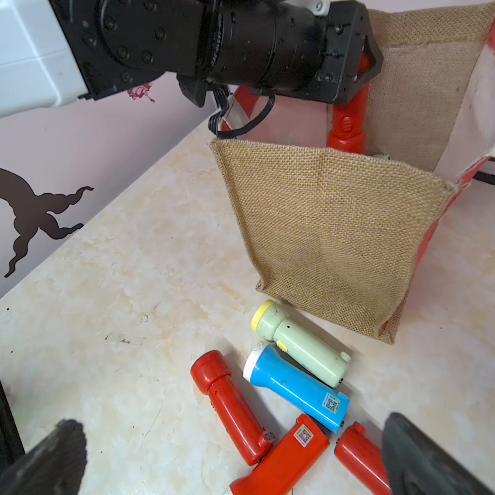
Suppose you drive the end effector forward by 40cm. Would you still come up short of the red flashlight at (212,375)?
no
Say how far the tool tip is from the small white QR-code sticker at (303,435).
approx. 26.2cm
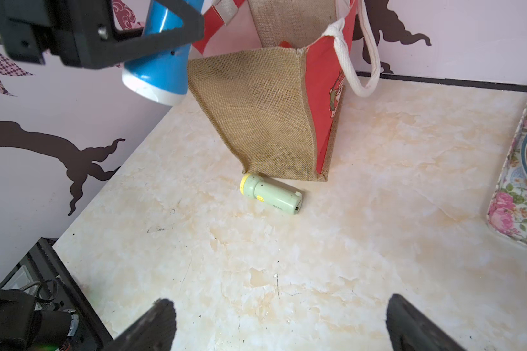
Suppose you drive the end effector forward by 40cm. Would you still come up short of the floral tray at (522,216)?
no
Say how far the tool tip is from the white handle.
approx. 26.1cm
